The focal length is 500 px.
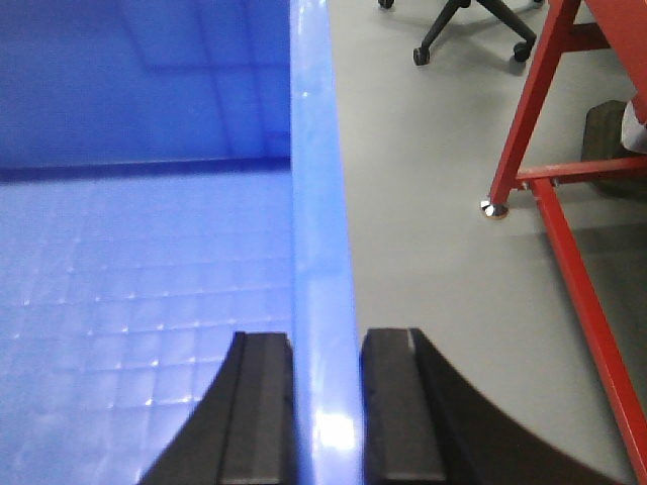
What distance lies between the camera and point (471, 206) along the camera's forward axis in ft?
4.95

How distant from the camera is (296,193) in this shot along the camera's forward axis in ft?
0.44

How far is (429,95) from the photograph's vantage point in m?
1.87

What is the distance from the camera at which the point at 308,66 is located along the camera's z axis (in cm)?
15.1

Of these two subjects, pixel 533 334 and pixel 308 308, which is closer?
pixel 308 308

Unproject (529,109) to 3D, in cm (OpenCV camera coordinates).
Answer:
(51.3, -29.1, 124.4)

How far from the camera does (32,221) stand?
320mm

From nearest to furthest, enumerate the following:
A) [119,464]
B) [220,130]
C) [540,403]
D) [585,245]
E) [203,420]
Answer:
[203,420], [119,464], [220,130], [540,403], [585,245]

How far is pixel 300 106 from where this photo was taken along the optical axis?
13.3cm

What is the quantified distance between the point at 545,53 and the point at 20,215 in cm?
112.8

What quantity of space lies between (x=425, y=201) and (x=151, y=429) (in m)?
1.37

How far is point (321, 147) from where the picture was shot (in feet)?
0.41

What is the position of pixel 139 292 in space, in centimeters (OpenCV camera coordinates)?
(-10.6, 3.8, 29.3)

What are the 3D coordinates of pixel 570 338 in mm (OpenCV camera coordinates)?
(605, 273, 1227)

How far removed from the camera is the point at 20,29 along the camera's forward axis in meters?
0.28

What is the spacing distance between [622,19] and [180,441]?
3.141ft

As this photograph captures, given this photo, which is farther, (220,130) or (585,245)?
(585,245)

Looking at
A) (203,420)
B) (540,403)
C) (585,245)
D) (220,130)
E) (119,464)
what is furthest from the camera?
(585,245)

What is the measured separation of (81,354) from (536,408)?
1118 mm

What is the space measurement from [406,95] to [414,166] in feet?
1.25

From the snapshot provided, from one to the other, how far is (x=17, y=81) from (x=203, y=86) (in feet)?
0.36

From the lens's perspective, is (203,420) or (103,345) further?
(103,345)

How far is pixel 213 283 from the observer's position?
11.59 inches
